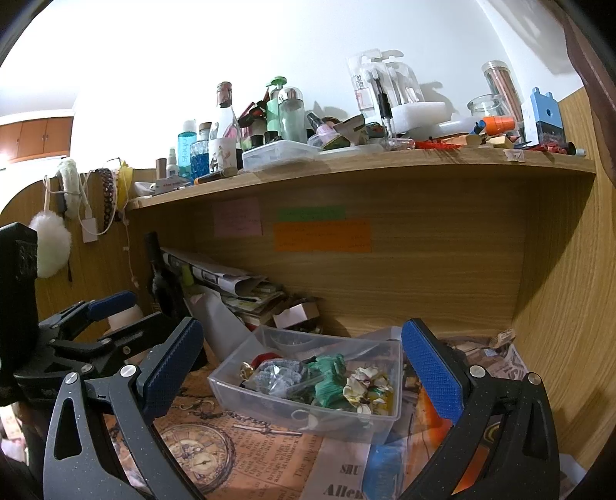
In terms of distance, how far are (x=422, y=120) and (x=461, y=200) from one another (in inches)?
8.13

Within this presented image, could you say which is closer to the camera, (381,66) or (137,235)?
(381,66)

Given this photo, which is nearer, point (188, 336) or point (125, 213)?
point (188, 336)

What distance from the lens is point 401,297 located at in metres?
0.429

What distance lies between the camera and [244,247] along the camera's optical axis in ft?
1.821

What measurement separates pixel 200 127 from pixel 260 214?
0.232 meters

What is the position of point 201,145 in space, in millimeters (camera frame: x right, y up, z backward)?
(-165, 178, -333)

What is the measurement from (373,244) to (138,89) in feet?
3.517

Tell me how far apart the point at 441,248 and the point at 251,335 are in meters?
0.371

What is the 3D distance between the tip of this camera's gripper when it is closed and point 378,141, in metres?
0.176

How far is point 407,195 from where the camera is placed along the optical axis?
14.91 inches

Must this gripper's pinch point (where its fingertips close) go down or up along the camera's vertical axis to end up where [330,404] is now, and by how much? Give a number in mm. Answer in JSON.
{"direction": "down", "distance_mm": 143}

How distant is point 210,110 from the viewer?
508 mm

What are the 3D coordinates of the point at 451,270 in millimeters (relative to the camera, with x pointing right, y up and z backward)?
(273, -30, -376)

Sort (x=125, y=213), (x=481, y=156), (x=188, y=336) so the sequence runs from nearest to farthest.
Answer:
(x=188, y=336)
(x=481, y=156)
(x=125, y=213)

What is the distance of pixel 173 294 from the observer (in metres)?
0.394

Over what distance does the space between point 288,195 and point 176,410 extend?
459mm

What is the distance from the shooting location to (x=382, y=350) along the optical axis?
381 millimetres

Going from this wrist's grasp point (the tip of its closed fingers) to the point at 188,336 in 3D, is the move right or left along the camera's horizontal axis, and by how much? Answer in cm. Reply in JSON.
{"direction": "left", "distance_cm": 4.7}

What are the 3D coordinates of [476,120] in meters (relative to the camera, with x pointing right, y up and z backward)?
(0.183, 0.141, -0.169)

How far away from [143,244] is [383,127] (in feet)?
1.710

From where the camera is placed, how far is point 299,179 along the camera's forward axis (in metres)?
0.246

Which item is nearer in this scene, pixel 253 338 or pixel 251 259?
pixel 253 338

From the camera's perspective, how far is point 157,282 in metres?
0.382

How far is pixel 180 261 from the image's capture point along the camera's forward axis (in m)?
0.460

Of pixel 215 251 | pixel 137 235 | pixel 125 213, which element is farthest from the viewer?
pixel 215 251

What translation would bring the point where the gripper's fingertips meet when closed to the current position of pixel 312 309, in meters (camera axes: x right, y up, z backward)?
(0.020, -0.078, -0.354)
